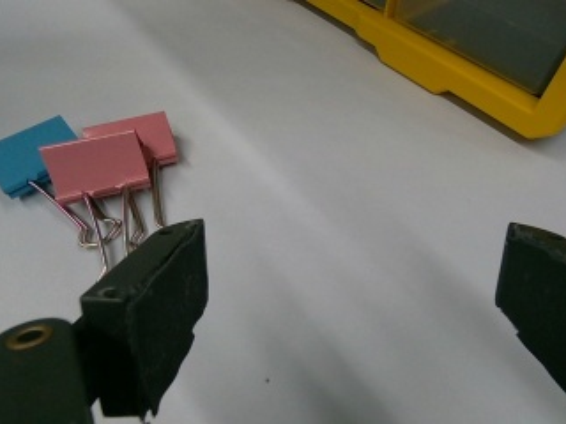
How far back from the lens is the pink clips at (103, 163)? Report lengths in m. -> 0.189
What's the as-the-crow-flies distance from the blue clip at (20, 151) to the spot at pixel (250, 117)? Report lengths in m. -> 0.119
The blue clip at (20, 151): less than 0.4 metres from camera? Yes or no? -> Yes
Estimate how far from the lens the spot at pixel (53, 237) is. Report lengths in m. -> 0.189
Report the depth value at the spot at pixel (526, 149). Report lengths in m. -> 0.213
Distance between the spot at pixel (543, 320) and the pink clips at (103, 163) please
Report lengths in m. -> 0.185
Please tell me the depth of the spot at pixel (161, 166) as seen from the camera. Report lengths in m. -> 0.215
